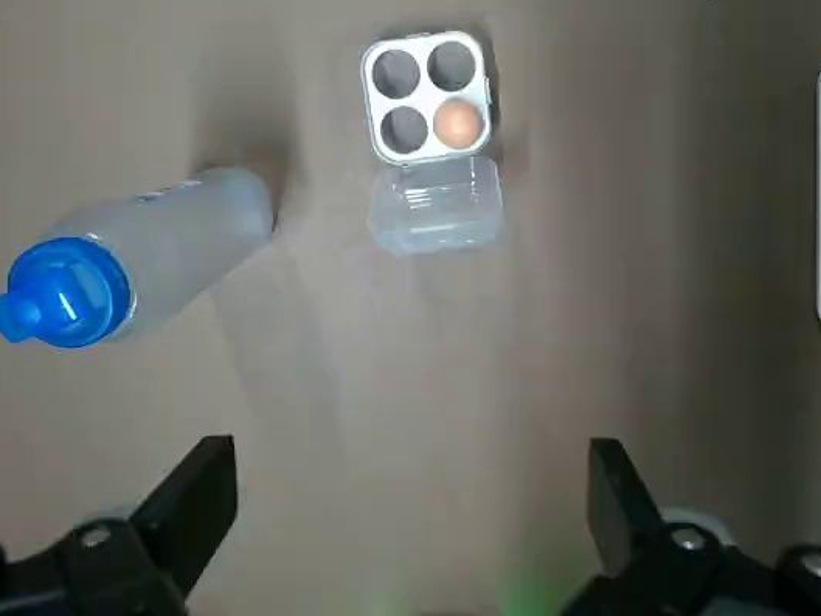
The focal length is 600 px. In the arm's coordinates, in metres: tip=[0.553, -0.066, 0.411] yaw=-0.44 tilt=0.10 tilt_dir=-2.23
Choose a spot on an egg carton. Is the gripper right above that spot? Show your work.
Egg carton: pixel (412, 73)
Spot straight below the gripper: (451, 235)
Offset right in the picture ~ -0.036 m
Offset up in the picture ~ 0.118 m
Picture right, in the arm's axes = (cos(yaw), sin(yaw)) = (cos(-0.44), sin(-0.44)) = (0.905, -0.426)
Picture up, in the arm's axes = (-sin(yaw), cos(yaw)) = (0.426, 0.905)
Move = offset right * picture right + offset up * picture up = -0.036 * (0.905, -0.426) + 0.118 * (0.426, 0.905) = (0.018, 0.122) m
Target = tip + move = (0.553, -0.066) + (0.018, 0.122) = (0.571, 0.056) m
Length of the move = sqrt(0.018**2 + 0.122**2) = 0.123 m
Lined up (within 0.02 m)? 0.123 >= 0.02, so no
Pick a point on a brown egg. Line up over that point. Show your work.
Brown egg: pixel (457, 126)
Spot straight below the gripper: (451, 235)
Offset right in the picture ~ 0.003 m
Offset up in the picture ~ 0.074 m
Picture right, in the arm's axes = (cos(yaw), sin(yaw)) = (cos(-0.44), sin(-0.44)) = (0.905, -0.426)
Picture up, in the arm's axes = (-sin(yaw), cos(yaw)) = (0.426, 0.905)
Move = offset right * picture right + offset up * picture up = 0.003 * (0.905, -0.426) + 0.074 * (0.426, 0.905) = (0.034, 0.066) m
Target = tip + move = (0.553, -0.066) + (0.034, 0.066) = (0.587, 0.000) m
Length of the move = sqrt(0.034**2 + 0.066**2) = 0.074 m
Lined up already (within 0.02 m)? 0.074 >= 0.02, so no
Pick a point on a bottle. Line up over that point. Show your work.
Bottle: pixel (120, 266)
Spot straight below the gripper: (451, 235)
Offset right in the picture ~ -0.183 m
Offset up in the picture ~ 0.003 m
Picture right, in the arm's axes = (cos(yaw), sin(yaw)) = (cos(-0.44), sin(-0.44)) = (0.905, -0.426)
Picture up, in the arm's axes = (-sin(yaw), cos(yaw)) = (0.426, 0.905)
Move = offset right * picture right + offset up * picture up = -0.183 * (0.905, -0.426) + 0.003 * (0.426, 0.905) = (-0.164, 0.081) m
Target = tip + move = (0.553, -0.066) + (-0.164, 0.081) = (0.389, 0.015) m
Length of the move = sqrt((-0.164)**2 + 0.081**2) = 0.183 m
Lined up already (within 0.02 m)? 0.183 >= 0.02, so no
